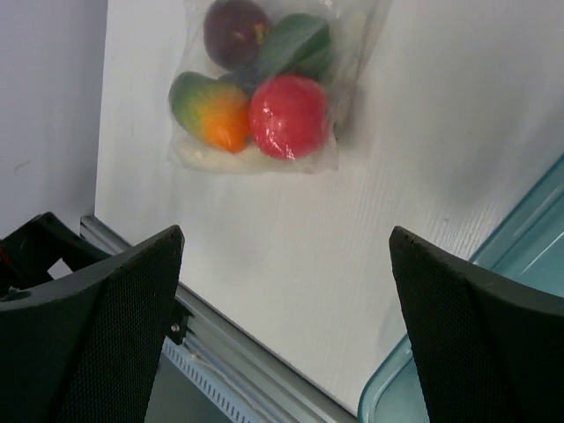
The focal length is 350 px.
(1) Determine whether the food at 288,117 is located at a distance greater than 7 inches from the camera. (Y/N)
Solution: Y
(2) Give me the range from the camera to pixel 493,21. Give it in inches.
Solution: 11.0 inches
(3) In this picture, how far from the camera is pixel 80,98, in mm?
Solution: 700 millimeters
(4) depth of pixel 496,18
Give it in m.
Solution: 0.279 meters
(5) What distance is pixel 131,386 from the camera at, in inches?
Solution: 4.1 inches
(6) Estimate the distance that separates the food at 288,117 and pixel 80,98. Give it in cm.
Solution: 59.5 centimeters
